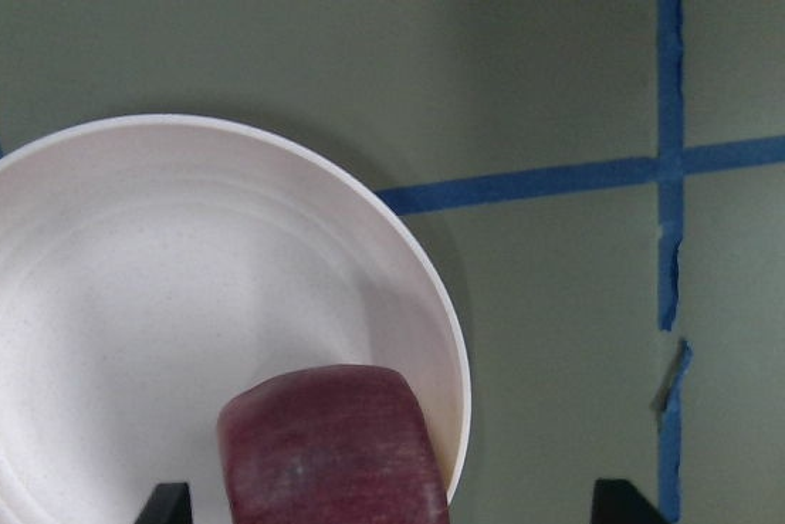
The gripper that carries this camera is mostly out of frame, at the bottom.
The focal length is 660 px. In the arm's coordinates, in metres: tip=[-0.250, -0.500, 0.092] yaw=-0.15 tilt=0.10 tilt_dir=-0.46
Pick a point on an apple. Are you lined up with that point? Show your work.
Apple: at (334, 482)
Spot straight below the gripper: (377, 458)
Offset right in the picture ≈ -0.011 m
Offset up in the picture ≈ -0.006 m
Picture right, in the arm's axes = (cos(yaw), sin(yaw)) = (cos(-0.15), sin(-0.15)) = (0.989, -0.149)
Picture up, in the arm's axes = (-sin(yaw), cos(yaw)) = (0.149, 0.989)
Move = offset right × picture right + offset up × picture up = -0.011 × (0.989, -0.149) + (-0.006) × (0.149, 0.989) = (-0.012, -0.004) m
Goal = tip + move = (-0.250, -0.500) + (-0.012, -0.004) = (-0.262, -0.504) m
Length of the move = √((-0.012)² + (-0.004)²) = 0.013 m
Lined up (within 0.02 m)? 0.013 < 0.02, so yes
